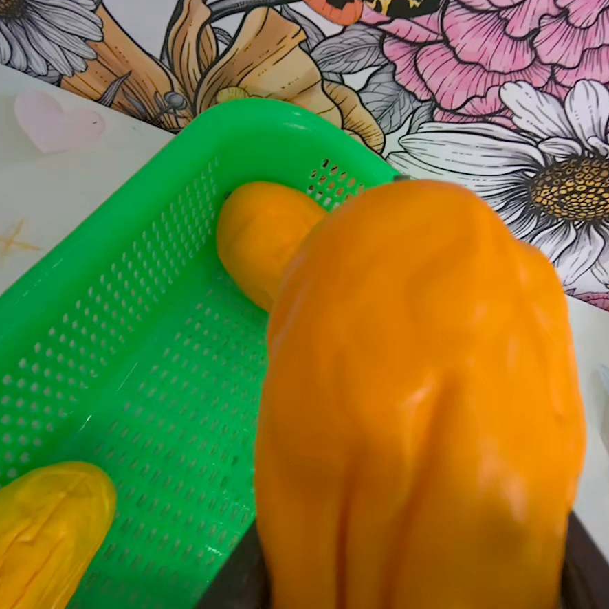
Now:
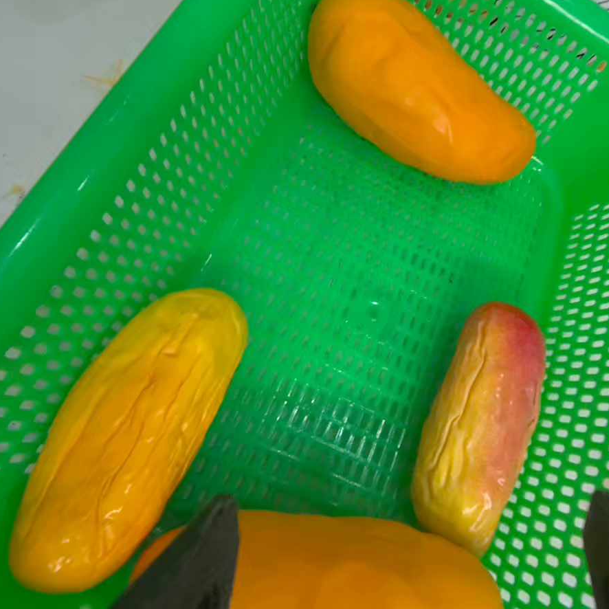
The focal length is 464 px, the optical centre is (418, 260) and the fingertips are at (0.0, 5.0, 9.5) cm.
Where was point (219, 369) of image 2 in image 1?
[78, 555]
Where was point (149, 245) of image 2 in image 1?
[23, 418]
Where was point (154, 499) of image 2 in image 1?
out of view
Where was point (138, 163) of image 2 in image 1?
[35, 342]
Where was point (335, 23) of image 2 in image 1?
[246, 212]
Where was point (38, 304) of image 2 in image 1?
out of view
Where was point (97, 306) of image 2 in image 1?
out of view
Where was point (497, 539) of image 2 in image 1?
out of view
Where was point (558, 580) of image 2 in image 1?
out of view
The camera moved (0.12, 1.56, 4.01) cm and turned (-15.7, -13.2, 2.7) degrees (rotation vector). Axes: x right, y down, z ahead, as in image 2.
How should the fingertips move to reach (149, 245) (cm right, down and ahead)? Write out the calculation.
Match in image 1: (23, 418)
Lens distortion: small
Without the rotation = (23, 418) rotated by (15.7, 13.2, -2.7) degrees = (197, 285)
Disparity in x = 197 - 149 = 48 px
Pixels from centre = 197 - 418 = -221 px
Depth = (focal length * move right - pixels from centre * move ahead) / disparity = (464 * 0.12 - (-221) * 4.01) / 48 = (55.68 - (-886.21)) / 48 = 941.89 / 48 = 19.6 cm
Right of the camera = (x - centre x) * depth / focal length = (149 - 418) * 19.6 / 464 = -11.4 cm
Down from the camera = (y - centre y) * depth / focal length = (245 - 260) * 19.6 / 464 = -0.6 cm
From the fingertips = (right, down, depth) - fingertips = (-11.4, -0.6, 19.6) - (0.0, 5.0, 9.5) = (-11.4, -5.6, 10.1) cm
Between the fingers? no
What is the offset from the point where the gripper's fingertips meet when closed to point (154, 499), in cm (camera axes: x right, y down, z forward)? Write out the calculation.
Match in image 1: out of view, so can't triangulate
Depth by eye: about 18.1 cm
Right of the camera: about -10.3 cm
Down from the camera: about 8.8 cm
From the fingertips = (right, down, depth) - fingertips = (-10.3, 8.8, 18.1) - (0.0, 5.0, 9.5) = (-10.3, 3.8, 8.6) cm
Between the fingers? no
